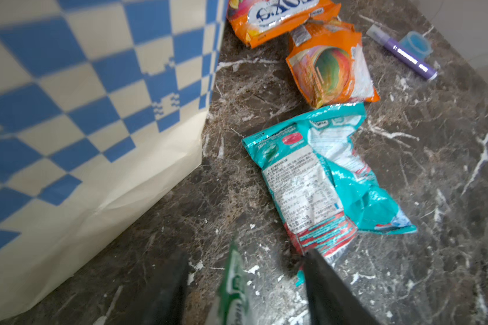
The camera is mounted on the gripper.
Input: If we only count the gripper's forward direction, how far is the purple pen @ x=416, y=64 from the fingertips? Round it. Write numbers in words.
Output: Twenty-nine centimetres.
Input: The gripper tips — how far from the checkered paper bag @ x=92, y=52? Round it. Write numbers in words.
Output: Nine centimetres.
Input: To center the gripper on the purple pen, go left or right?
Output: Right.
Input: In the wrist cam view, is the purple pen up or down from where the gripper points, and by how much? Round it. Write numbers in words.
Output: Up six centimetres.
